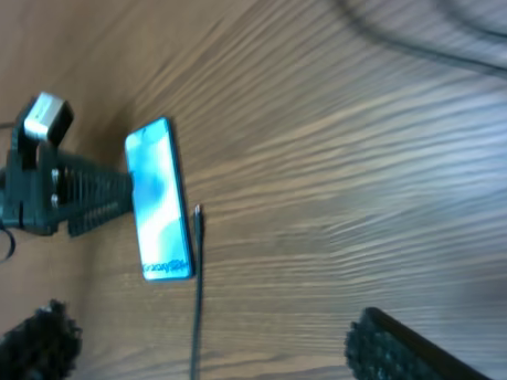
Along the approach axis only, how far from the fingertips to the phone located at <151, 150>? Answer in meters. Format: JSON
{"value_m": 0.275}

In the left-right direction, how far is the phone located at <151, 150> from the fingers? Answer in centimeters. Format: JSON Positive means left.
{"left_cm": 7.2}

